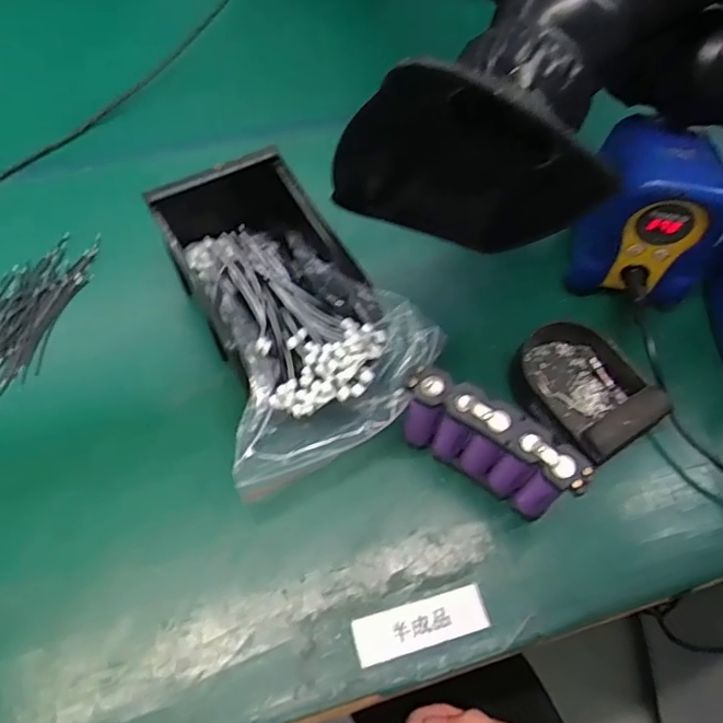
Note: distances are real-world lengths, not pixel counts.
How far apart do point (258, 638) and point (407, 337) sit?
0.204 metres

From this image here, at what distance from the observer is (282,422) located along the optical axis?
0.386 meters

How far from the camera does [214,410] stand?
434mm

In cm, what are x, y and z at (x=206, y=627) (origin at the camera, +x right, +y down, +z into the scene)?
(-9.3, 15.8, 37.0)

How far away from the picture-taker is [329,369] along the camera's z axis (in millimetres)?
383

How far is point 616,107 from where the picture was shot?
1.564 ft

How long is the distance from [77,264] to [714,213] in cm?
47.6

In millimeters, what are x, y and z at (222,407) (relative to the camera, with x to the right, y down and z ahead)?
(-98, 32, 434)

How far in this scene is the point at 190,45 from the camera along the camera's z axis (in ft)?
1.994

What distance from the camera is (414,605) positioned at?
1.248 ft

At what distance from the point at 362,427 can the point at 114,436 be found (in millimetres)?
188

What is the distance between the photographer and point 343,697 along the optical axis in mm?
354

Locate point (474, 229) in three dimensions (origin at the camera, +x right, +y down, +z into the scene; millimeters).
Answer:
(70, -83, 380)

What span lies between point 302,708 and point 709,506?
306 millimetres

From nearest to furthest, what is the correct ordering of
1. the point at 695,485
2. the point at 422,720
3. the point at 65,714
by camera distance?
the point at 65,714
the point at 422,720
the point at 695,485

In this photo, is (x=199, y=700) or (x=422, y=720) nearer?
(x=199, y=700)

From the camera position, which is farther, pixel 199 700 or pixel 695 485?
pixel 695 485

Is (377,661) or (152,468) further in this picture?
(152,468)

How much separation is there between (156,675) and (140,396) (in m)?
0.183

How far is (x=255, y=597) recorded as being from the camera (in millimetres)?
378

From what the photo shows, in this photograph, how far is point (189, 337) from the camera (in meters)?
0.458

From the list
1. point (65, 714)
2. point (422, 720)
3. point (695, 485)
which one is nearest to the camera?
point (65, 714)

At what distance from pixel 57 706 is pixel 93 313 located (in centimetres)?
26.2
